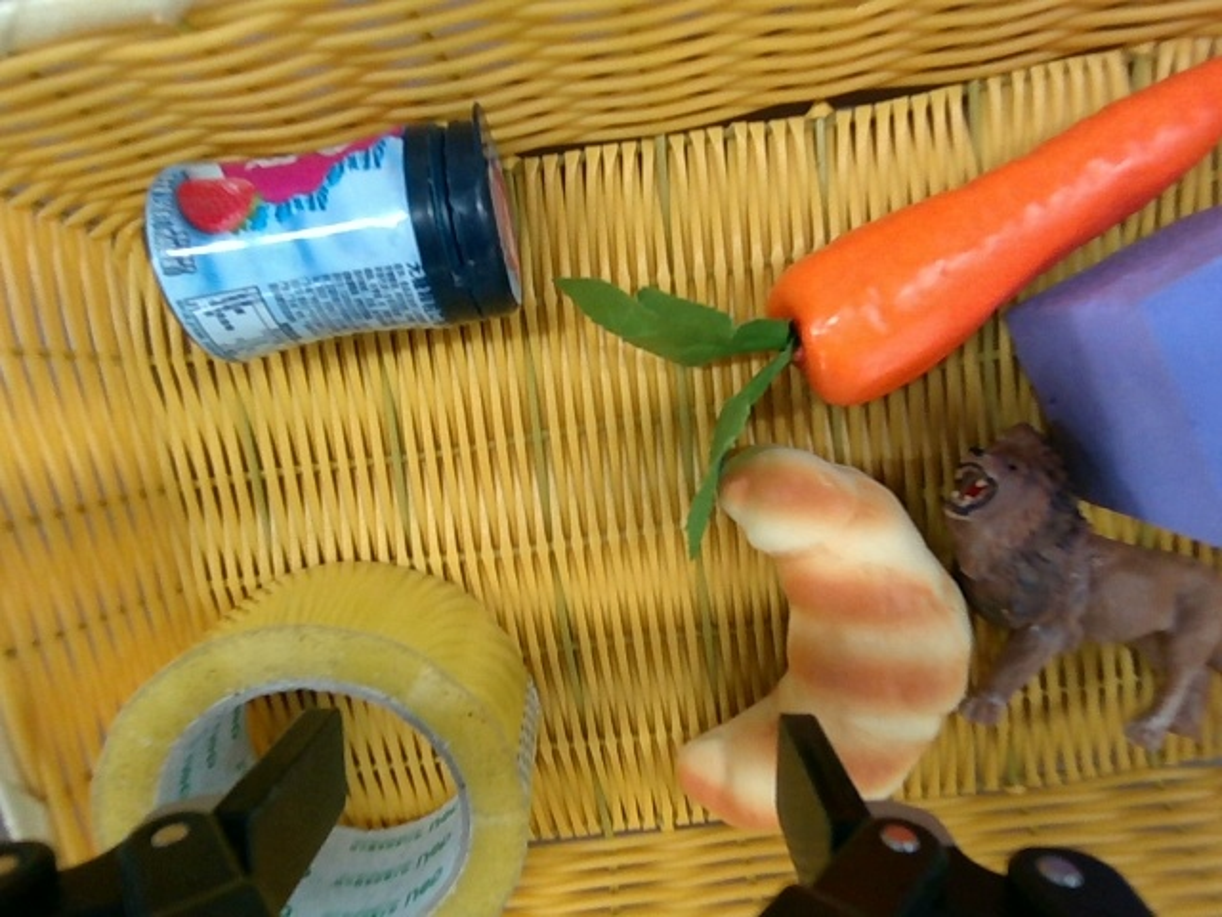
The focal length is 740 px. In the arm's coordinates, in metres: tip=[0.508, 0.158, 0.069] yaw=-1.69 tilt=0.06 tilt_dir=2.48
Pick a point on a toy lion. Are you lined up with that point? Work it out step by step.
Toy lion: at (1072, 574)
Going straight down, the gripper lands at: (586, 615)
Offset right in the image ≈ 0.131 m
Offset up in the image ≈ 0.024 m
Image right, in the arm's axes = (cos(yaw), sin(yaw)) = (cos(-1.69), sin(-1.69)) = (-0.119, -0.993)
Image up, in the arm's axes = (-sin(yaw), cos(yaw)) = (0.993, -0.119)
Move = offset right · image right + offset up · image up = 0.131 · (-0.119, -0.993) + 0.024 · (0.993, -0.119) = (0.008, -0.133) m
Goal = tip + move = (0.508, 0.158) + (0.008, -0.133) = (0.516, 0.025) m
Length of the move = √(0.008² + (-0.133)²) = 0.133 m
Lined up (within 0.02 m)? 0.133 ≥ 0.02, so no
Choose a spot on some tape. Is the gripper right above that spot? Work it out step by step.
Tape: at (501, 707)
Going straight down, the gripper lands at: (586, 615)
Offset right in the image ≈ -0.021 m
Offset up in the image ≈ -0.012 m
Image right, in the arm's axes = (cos(yaw), sin(yaw)) = (cos(-1.69), sin(-1.69)) = (-0.119, -0.993)
Image up, in the arm's axes = (-sin(yaw), cos(yaw)) = (0.993, -0.119)
Move = offset right · image right + offset up · image up = -0.021 · (-0.119, -0.993) + (-0.012) · (0.993, -0.119) = (-0.009, 0.022) m
Goal = tip + move = (0.508, 0.158) + (-0.009, 0.022) = (0.499, 0.180) m
Length of the move = √((-0.009)² + 0.022²) = 0.024 m
Lined up (within 0.02 m)? 0.024 ≥ 0.02, so no
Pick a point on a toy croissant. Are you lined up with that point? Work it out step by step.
Toy croissant: at (852, 640)
Going straight down, the gripper lands at: (586, 615)
Offset right in the image ≈ 0.072 m
Offset up in the image ≈ 0.007 m, ignoring height (the point only appears below the landing spot because of the viewpoint)
Image right, in the arm's axes = (cos(yaw), sin(yaw)) = (cos(-1.69), sin(-1.69)) = (-0.119, -0.993)
Image up, in the arm's axes = (-sin(yaw), cos(yaw)) = (0.993, -0.119)
Move = offset right · image right + offset up · image up = 0.072 · (-0.119, -0.993) + 0.007 · (0.993, -0.119) = (-0.002, -0.072) m
Goal = tip + move = (0.508, 0.158) + (-0.002, -0.072) = (0.506, 0.086) m
Length of the move = √((-0.002)² + (-0.072)²) = 0.072 m
Lined up (within 0.02 m)? 0.072 ≥ 0.02, so no
